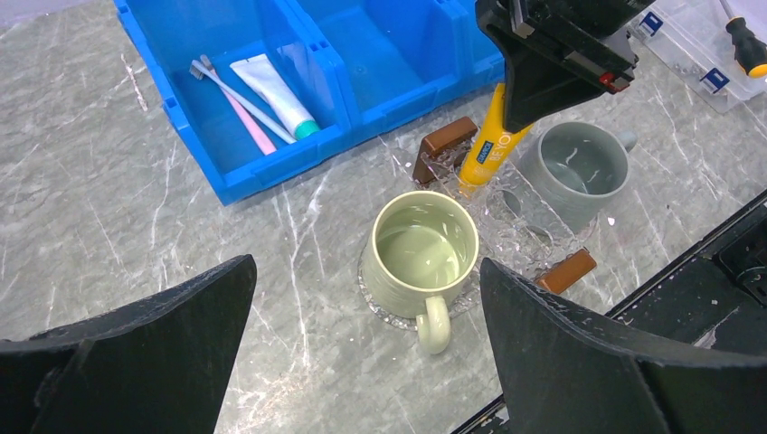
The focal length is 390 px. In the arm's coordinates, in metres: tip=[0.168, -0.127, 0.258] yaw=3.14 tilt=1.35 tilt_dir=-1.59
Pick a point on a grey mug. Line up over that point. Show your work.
Grey mug: at (573, 167)
Spot straight below the gripper: (353, 353)
Offset right in the image ~ 0.241 m
Offset up in the image ~ 0.201 m
Image right, in the arm's axes = (cos(yaw), sin(yaw)) = (cos(3.14), sin(3.14)) = (-1.000, 0.002)
Image up, in the arm's axes = (-sin(yaw), cos(yaw)) = (-0.002, -1.000)
Move = offset right * image right + offset up * image up = 0.241 * (-1.000, 0.002) + 0.201 * (-0.002, -1.000) = (-0.241, -0.201) m
New position = tip + move = (0.168, -0.127) + (-0.241, -0.201) = (-0.073, -0.328) m
Distance to move = sqrt((-0.241)**2 + (-0.201)**2) = 0.314 m
Lined up already (within 0.02 m)? 0.314 >= 0.02, so no
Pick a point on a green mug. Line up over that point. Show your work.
Green mug: at (421, 249)
Spot straight below the gripper: (353, 353)
Offset right in the image ~ 0.066 m
Offset up in the image ~ 0.103 m
Image right, in the arm's axes = (cos(yaw), sin(yaw)) = (cos(3.14), sin(3.14)) = (-1.000, 0.002)
Image up, in the arm's axes = (-sin(yaw), cos(yaw)) = (-0.002, -1.000)
Move = offset right * image right + offset up * image up = 0.066 * (-1.000, 0.002) + 0.103 * (-0.002, -1.000) = (-0.066, -0.103) m
New position = tip + move = (0.168, -0.127) + (-0.066, -0.103) = (0.102, -0.230) m
Distance to move = sqrt((-0.066)**2 + (-0.103)**2) = 0.122 m
Lined up already (within 0.02 m)? 0.122 >= 0.02, so no
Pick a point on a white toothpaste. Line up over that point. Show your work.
White toothpaste: at (254, 68)
Spot straight below the gripper: (353, 353)
Offset right in the image ~ -0.139 m
Offset up in the image ~ 0.331 m
Image right, in the arm's axes = (cos(yaw), sin(yaw)) = (cos(3.14), sin(3.14)) = (-1.000, 0.002)
Image up, in the arm's axes = (-sin(yaw), cos(yaw)) = (-0.002, -1.000)
Move = offset right * image right + offset up * image up = -0.139 * (-1.000, 0.002) + 0.331 * (-0.002, -1.000) = (0.138, -0.331) m
New position = tip + move = (0.168, -0.127) + (0.138, -0.331) = (0.306, -0.458) m
Distance to move = sqrt(0.138**2 + (-0.331)**2) = 0.359 m
Lined up already (within 0.02 m)? 0.359 >= 0.02, so no
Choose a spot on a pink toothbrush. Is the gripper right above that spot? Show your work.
Pink toothbrush: at (262, 140)
Spot straight below the gripper: (353, 353)
Offset right in the image ~ -0.115 m
Offset up in the image ~ 0.230 m
Image right, in the arm's axes = (cos(yaw), sin(yaw)) = (cos(3.14), sin(3.14)) = (-1.000, 0.002)
Image up, in the arm's axes = (-sin(yaw), cos(yaw)) = (-0.002, -1.000)
Move = offset right * image right + offset up * image up = -0.115 * (-1.000, 0.002) + 0.230 * (-0.002, -1.000) = (0.115, -0.230) m
New position = tip + move = (0.168, -0.127) + (0.115, -0.230) = (0.283, -0.357) m
Distance to move = sqrt(0.115**2 + (-0.230)**2) = 0.257 m
Lined up (within 0.02 m)? 0.257 >= 0.02, so no
